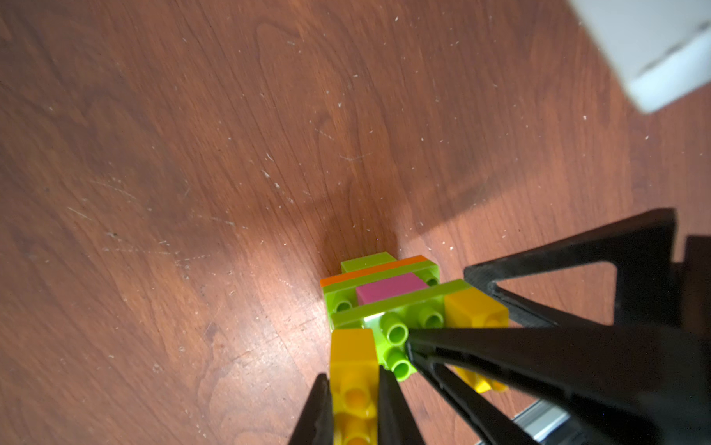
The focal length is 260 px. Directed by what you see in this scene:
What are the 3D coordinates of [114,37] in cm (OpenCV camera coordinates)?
(-11.3, -8.1, 12.6)

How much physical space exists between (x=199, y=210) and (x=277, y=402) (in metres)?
0.13

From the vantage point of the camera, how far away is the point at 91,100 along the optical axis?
128mm

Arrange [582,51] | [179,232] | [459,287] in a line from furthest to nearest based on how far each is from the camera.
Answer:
[582,51] > [179,232] > [459,287]

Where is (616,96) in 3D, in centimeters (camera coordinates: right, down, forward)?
(20.2, -9.1, 20.6)

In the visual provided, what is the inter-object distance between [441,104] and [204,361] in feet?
0.70

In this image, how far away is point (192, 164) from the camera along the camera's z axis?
0.14 m

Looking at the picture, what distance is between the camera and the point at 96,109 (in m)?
0.13

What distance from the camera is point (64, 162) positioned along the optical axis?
12.9 cm

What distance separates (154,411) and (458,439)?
23.7cm

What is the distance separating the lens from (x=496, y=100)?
18.0cm

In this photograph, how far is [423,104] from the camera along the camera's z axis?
168mm

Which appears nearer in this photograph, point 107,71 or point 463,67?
point 107,71

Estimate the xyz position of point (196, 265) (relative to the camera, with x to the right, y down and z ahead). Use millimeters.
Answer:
(-92, 23, 151)

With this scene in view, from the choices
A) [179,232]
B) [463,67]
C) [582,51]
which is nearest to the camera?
[179,232]

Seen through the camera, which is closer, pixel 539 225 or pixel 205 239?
pixel 205 239

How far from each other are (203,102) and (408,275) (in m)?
0.14

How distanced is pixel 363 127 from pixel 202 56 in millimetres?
90

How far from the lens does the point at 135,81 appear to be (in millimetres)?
131

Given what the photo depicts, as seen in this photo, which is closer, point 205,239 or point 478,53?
point 205,239

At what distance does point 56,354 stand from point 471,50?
295 millimetres

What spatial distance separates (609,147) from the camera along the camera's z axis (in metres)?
0.21

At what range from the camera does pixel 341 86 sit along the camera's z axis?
154 mm
